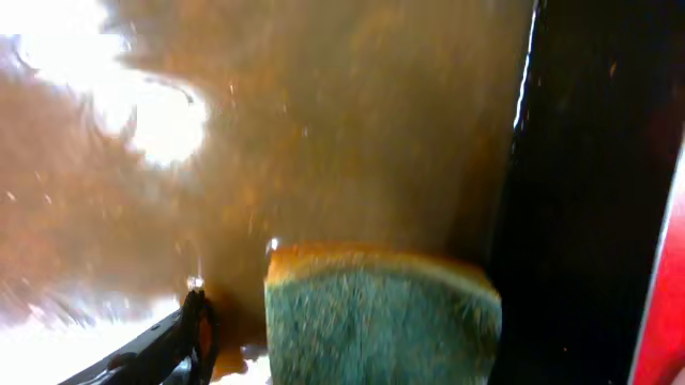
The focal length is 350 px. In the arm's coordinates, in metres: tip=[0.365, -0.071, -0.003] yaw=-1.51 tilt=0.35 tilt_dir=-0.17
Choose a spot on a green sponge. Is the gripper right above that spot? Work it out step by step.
Green sponge: at (380, 316)
Where the gripper would land: (340, 316)
Gap right in the image ≈ 0.009 m
Gap up in the image ≈ 0.005 m
Image right, in the arm's axes = (cos(yaw), sin(yaw)) = (cos(-1.51), sin(-1.51)) = (0.061, -0.998)
Image up, in the arm's axes = (-sin(yaw), cos(yaw)) = (0.998, 0.061)
Move = gap right × image right + gap up × image up = 0.009 × (0.061, -0.998) + 0.005 × (0.998, 0.061) = (0.006, -0.009) m
Target = tip + move = (0.365, -0.071) + (0.006, -0.009) = (0.371, -0.080) m
Distance to move = √(0.006² + (-0.009)²) = 0.011 m
Lined up (within 0.02 m)? 0.011 < 0.02, so yes
